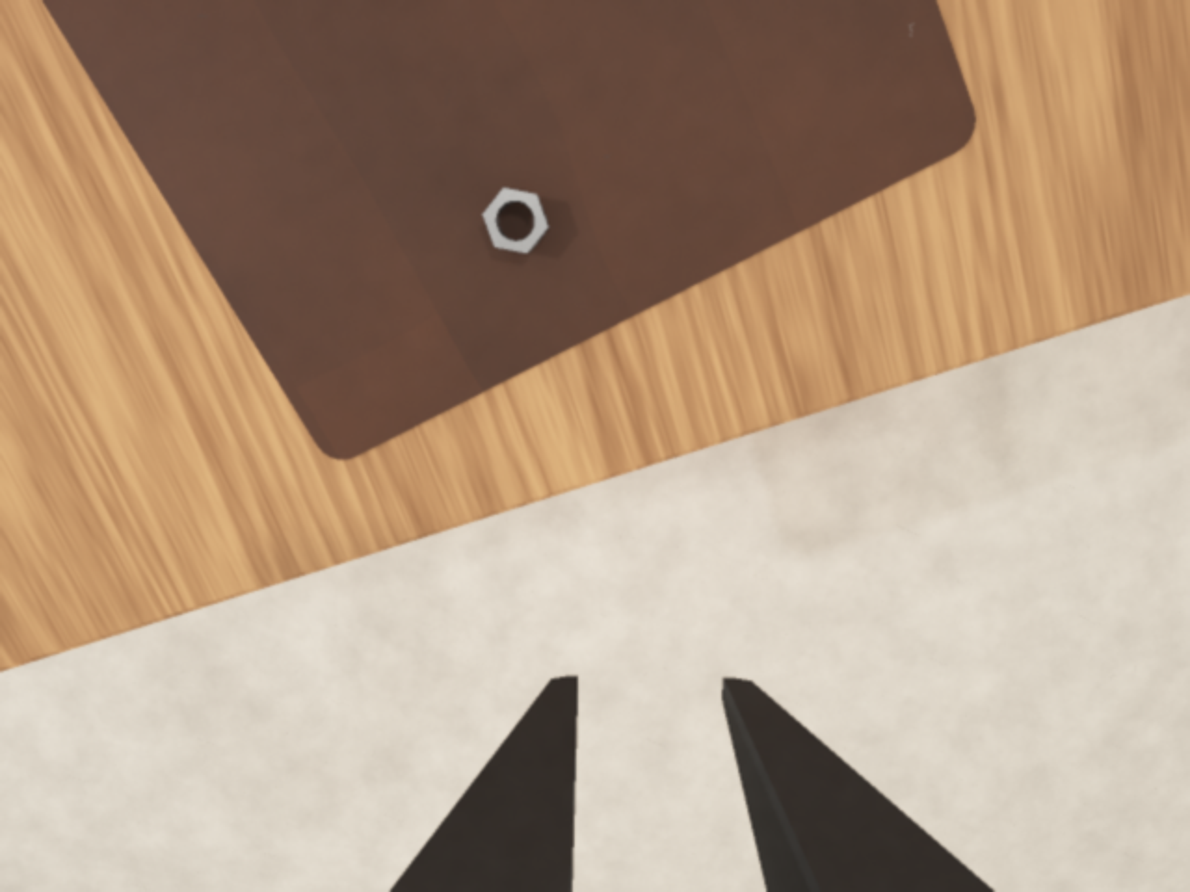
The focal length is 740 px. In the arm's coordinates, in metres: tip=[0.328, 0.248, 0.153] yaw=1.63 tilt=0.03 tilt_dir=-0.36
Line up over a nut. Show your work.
Nut: pixel (495, 220)
Going straight down, the gripper lands at: (625, 469)
Offset right in the picture ≈ -0.039 m
Offset up in the picture ≈ 0.074 m
Picture right, in the arm's axes = (cos(yaw), sin(yaw)) = (cos(1.63), sin(1.63)) = (-0.059, 0.998)
Picture up, in the arm's axes = (-sin(yaw), cos(yaw)) = (-0.998, -0.059)
Move = offset right × picture right + offset up × picture up = -0.039 × (-0.059, 0.998) + 0.074 × (-0.998, -0.059) = (-0.072, -0.043) m
Goal = tip + move = (0.328, 0.248) + (-0.072, -0.043) = (0.256, 0.205) m
Distance to move = √((-0.072)² + (-0.043)²) = 0.084 m
Already lined up (within 0.02 m)? 0.084 ≥ 0.02, so no
